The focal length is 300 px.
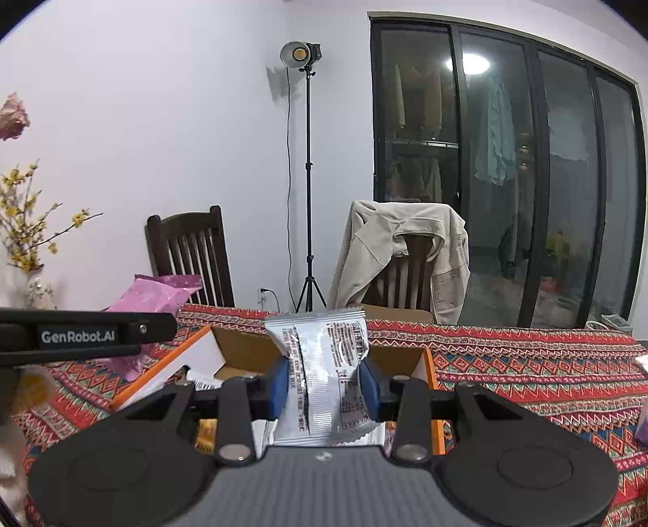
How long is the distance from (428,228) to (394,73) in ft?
4.368

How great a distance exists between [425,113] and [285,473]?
218.1cm

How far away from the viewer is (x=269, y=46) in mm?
1342

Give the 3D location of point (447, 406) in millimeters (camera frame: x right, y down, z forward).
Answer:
(39, 36, 85)

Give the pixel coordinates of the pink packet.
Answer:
(158, 296)

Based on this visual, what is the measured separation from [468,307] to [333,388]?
230.1 cm

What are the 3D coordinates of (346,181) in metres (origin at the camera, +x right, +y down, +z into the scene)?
(0.130, -0.673, 1.739)

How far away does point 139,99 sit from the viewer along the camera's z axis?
64.4cm

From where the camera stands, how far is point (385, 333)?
573 millimetres

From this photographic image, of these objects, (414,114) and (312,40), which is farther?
(414,114)

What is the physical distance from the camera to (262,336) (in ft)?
1.411

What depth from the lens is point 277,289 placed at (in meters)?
1.762

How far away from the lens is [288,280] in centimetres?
187.5

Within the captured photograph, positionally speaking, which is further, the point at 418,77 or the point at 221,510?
the point at 418,77

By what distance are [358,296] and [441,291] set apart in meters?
0.348

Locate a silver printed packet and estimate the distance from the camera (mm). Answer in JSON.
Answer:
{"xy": [324, 365], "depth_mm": 141}

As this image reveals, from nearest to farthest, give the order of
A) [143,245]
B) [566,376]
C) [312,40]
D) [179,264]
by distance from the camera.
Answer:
[566,376], [143,245], [179,264], [312,40]

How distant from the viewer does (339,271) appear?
4.230 ft

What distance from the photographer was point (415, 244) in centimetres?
119.3
